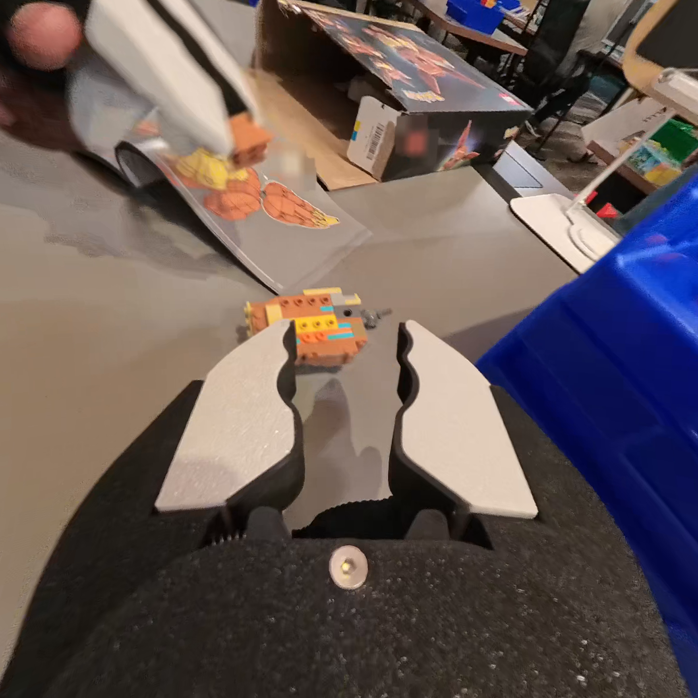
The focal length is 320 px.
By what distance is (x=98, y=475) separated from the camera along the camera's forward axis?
0.146 metres

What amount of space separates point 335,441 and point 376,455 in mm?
25

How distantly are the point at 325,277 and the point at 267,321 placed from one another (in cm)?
9.0

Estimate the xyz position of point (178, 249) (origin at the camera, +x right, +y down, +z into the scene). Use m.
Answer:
(-0.122, -0.072, 0.228)

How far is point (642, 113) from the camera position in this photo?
3175 millimetres

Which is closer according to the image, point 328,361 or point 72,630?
point 72,630

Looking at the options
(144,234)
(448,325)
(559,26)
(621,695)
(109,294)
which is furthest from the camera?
(559,26)

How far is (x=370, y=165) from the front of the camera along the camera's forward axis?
0.352 meters

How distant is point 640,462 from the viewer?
0.133 metres

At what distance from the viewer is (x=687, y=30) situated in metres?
0.338

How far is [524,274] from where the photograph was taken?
346 mm

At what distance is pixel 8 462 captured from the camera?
13.9 cm

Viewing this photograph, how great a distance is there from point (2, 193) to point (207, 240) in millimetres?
127

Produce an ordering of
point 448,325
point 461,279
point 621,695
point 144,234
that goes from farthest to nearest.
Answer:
point 461,279 > point 448,325 > point 144,234 > point 621,695

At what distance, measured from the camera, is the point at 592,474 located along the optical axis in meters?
0.159

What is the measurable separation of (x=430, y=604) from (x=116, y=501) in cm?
5.9

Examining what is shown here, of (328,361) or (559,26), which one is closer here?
(328,361)

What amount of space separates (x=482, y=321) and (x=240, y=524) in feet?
0.873

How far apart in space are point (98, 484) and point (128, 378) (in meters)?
0.127

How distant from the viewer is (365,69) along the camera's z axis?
0.323m

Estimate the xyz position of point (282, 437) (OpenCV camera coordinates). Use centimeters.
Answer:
(-1.6, 2.1, 7.6)

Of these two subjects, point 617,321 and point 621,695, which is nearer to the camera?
point 621,695

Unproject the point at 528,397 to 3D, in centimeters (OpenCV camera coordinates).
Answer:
(9.8, 2.6, 17.6)
